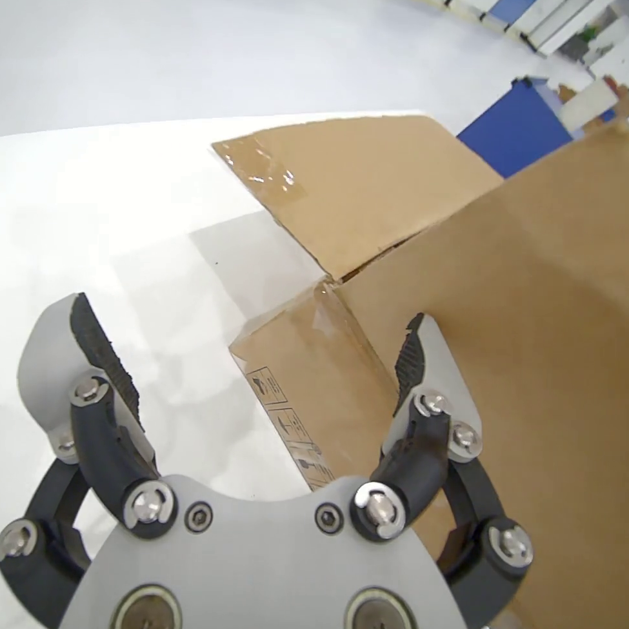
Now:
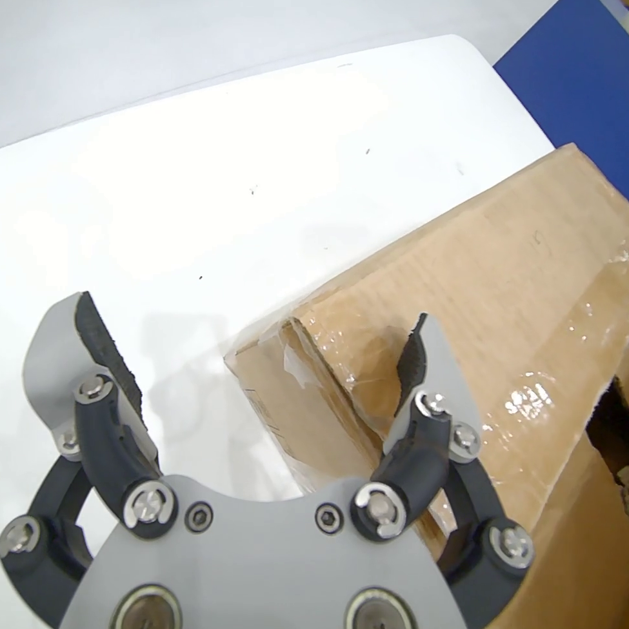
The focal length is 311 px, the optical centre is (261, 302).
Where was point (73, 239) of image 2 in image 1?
[106, 219]
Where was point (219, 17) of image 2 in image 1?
[218, 70]
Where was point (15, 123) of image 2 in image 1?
[13, 129]
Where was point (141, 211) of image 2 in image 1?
[167, 206]
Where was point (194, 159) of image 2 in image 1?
[213, 173]
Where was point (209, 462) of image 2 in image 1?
[211, 426]
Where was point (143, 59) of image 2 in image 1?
[146, 93]
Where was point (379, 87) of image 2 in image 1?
hidden
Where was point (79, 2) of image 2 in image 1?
[91, 33]
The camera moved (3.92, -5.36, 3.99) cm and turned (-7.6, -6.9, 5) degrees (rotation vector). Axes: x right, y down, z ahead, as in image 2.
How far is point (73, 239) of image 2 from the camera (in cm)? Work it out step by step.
Match in image 1: (106, 219)
Lens distortion: small
Without the rotation = (106, 219) rotated by (7.6, 6.9, -5) degrees = (137, 191)
Shift in x = 137 − 73 = 64 px
Pixels from centre = 137 − 261 = -124 px
Depth = (focal length × move right − pixels from centre × move ahead) / shift = (311 × 3.92 − (-124) × 3.99) / 64 = (1219.12 − (-494.76)) / 64 = 1713.88 / 64 = 26.8 cm
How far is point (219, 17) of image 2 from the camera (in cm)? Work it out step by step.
Match in image 1: (218, 70)
Lens distortion: too large to triangulate
Depth by eye ≈ 131.9 cm
